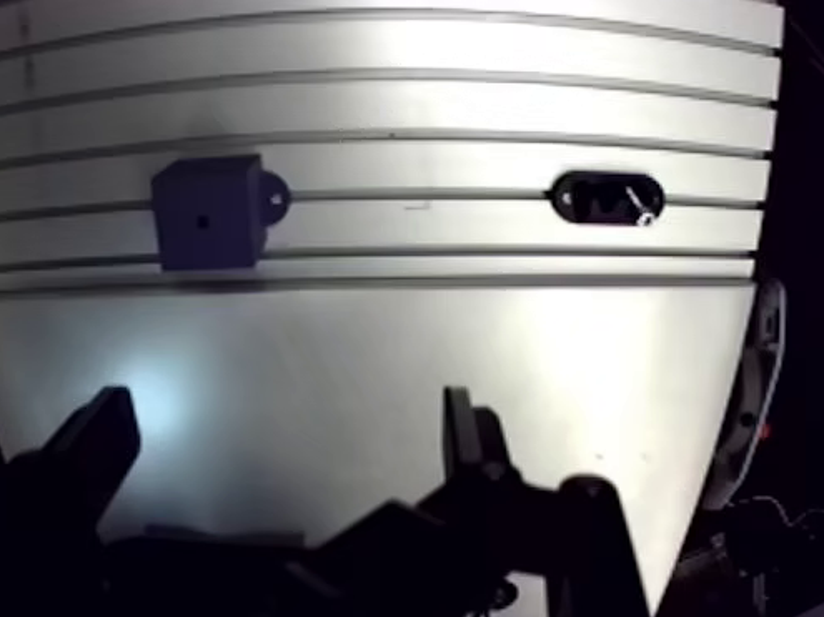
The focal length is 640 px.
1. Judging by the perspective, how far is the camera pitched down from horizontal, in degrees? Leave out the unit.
68
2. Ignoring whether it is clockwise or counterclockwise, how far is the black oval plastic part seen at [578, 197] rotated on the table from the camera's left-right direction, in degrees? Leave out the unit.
3
